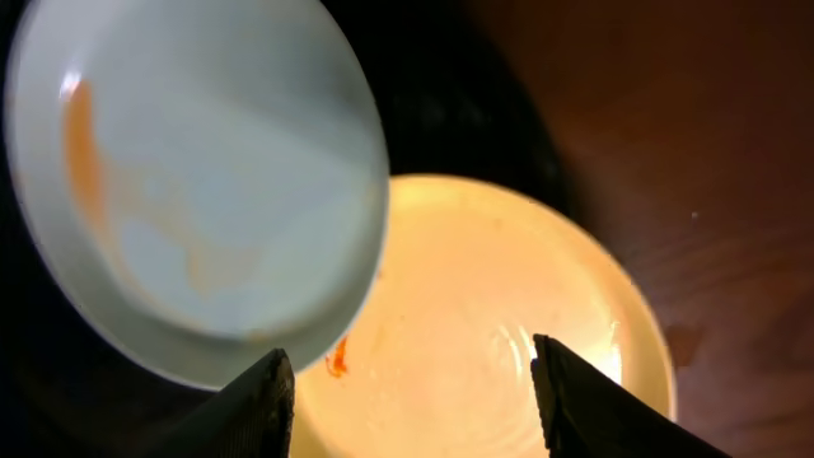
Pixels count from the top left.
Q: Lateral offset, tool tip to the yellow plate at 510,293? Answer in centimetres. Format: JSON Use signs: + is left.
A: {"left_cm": -5.0}
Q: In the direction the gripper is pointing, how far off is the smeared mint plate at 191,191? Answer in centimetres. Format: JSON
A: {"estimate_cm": 11.8}
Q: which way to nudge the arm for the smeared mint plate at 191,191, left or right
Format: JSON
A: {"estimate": "left"}
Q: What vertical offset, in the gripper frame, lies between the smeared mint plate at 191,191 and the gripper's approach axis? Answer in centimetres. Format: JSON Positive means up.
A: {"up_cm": 0.3}
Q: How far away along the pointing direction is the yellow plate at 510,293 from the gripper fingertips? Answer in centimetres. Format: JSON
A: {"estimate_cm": 9.1}
